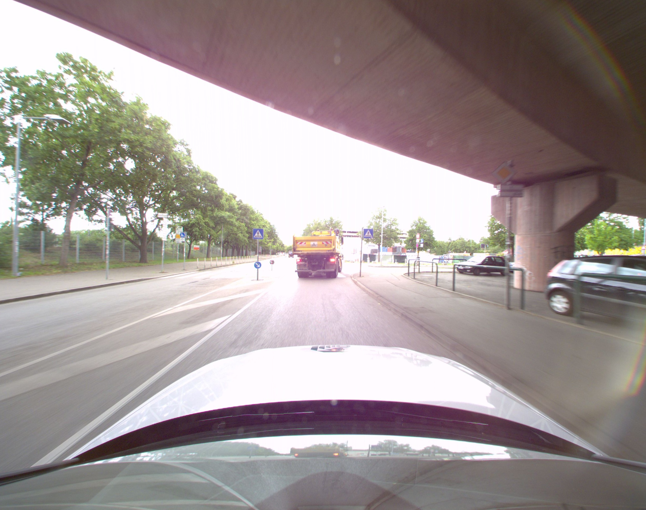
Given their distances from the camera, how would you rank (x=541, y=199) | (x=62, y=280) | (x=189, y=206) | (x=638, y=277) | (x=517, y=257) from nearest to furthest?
1. (x=638, y=277)
2. (x=541, y=199)
3. (x=517, y=257)
4. (x=62, y=280)
5. (x=189, y=206)

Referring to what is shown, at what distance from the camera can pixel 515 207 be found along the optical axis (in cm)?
1116

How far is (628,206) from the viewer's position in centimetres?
1448

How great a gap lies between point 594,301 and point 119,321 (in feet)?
33.8

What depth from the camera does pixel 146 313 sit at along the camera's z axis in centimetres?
601

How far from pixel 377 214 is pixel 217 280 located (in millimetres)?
37361

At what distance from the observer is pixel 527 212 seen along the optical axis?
10538 mm

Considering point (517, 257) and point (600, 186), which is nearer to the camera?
point (600, 186)

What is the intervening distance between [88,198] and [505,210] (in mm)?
26858

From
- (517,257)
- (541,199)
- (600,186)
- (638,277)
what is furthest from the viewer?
(517,257)

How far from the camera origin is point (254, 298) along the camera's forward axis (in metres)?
8.02

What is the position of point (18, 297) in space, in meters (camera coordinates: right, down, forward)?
(-10.19, 1.42, 7.97)

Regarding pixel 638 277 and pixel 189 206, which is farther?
pixel 189 206

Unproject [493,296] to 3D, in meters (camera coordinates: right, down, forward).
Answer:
(5.44, 1.40, 7.93)

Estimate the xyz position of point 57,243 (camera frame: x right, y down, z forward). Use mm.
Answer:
(-19944, -705, 17883)

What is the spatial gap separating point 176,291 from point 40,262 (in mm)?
13626

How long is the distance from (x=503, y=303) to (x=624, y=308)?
214 cm

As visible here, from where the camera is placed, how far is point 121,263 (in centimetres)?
2119

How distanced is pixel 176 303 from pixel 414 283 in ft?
30.3

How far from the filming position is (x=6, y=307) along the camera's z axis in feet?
22.6

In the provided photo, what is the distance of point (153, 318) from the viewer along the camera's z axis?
557 cm

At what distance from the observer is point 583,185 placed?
357 inches

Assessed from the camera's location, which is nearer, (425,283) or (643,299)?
(643,299)
